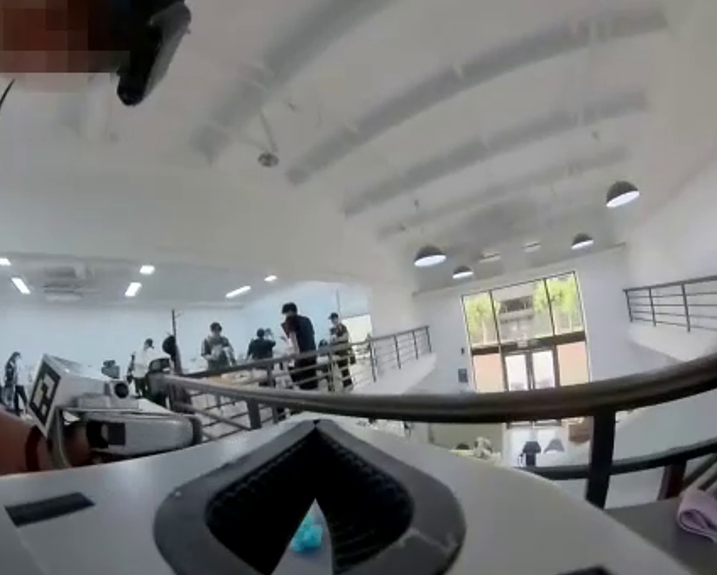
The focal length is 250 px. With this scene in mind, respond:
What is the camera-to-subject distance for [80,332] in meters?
2.258

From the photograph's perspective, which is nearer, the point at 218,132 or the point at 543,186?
the point at 218,132

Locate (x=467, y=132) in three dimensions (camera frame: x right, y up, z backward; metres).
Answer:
(1.306, 1.788, -2.698)

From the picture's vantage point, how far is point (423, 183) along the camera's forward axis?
11.299 feet

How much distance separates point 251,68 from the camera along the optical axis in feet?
5.026

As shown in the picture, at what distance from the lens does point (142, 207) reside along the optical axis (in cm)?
192.3

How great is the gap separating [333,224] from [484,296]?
3.573m

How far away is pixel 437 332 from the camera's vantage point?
5326 mm

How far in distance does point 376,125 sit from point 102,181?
280.7 cm

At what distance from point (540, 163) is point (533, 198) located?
92.5 cm

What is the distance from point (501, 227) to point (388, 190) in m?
2.544

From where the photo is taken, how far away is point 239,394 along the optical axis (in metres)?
1.081

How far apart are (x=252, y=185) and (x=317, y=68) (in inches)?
63.81

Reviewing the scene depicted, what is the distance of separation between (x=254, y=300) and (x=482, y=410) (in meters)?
4.131

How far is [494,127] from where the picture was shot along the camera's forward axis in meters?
2.631

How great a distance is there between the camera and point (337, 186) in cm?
346.9

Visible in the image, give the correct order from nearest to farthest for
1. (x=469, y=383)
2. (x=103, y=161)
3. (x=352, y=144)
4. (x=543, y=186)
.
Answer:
(x=103, y=161) < (x=352, y=144) < (x=543, y=186) < (x=469, y=383)

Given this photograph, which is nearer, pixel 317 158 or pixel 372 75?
pixel 372 75

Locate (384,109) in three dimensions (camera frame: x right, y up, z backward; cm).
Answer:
(30.8, 179.1, -232.3)

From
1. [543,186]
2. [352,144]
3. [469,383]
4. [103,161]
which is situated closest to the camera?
[103,161]

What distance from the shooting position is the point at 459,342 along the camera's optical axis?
5158mm

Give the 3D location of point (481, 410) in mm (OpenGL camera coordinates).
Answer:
(282, -270, -525)

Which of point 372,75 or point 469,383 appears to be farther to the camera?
point 469,383
